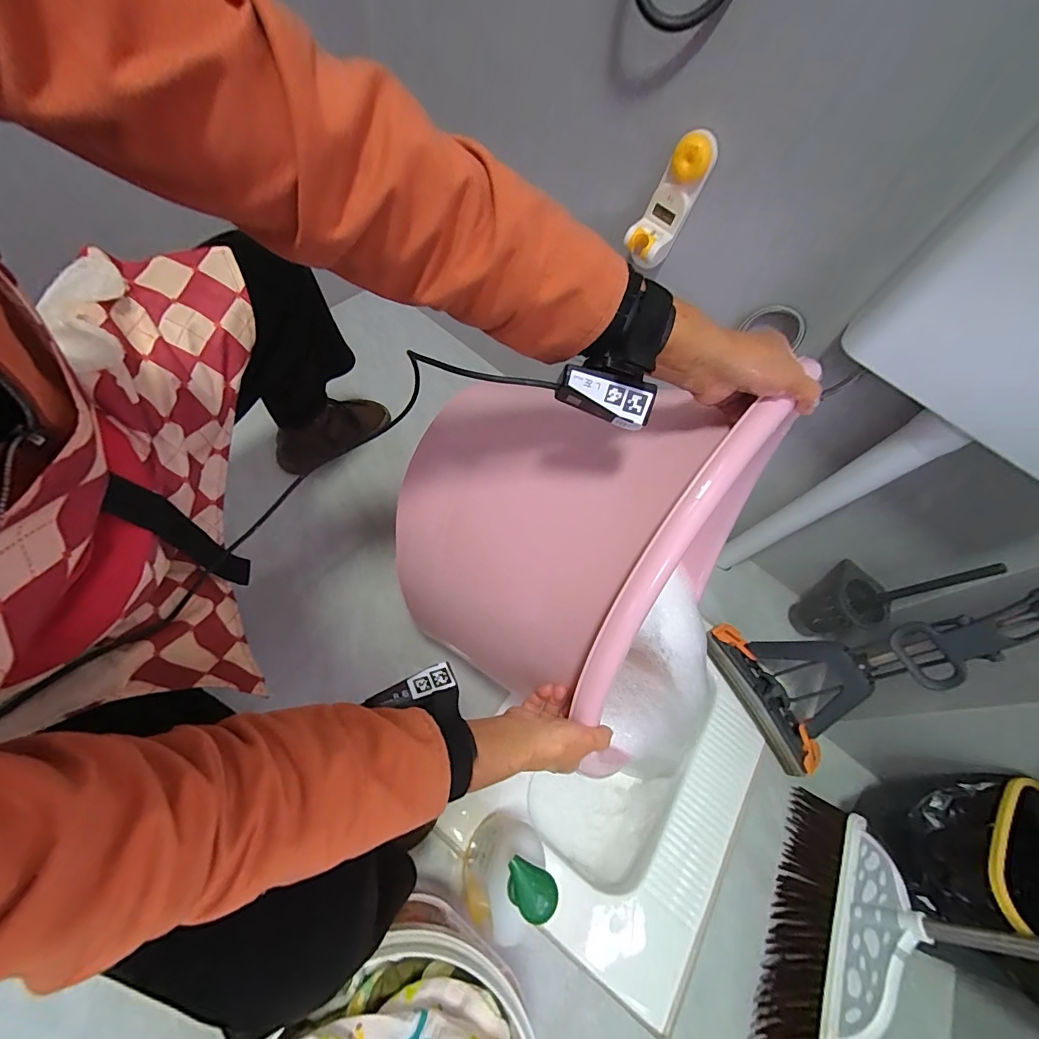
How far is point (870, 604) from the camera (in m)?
0.786
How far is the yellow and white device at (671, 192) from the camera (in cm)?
64.8
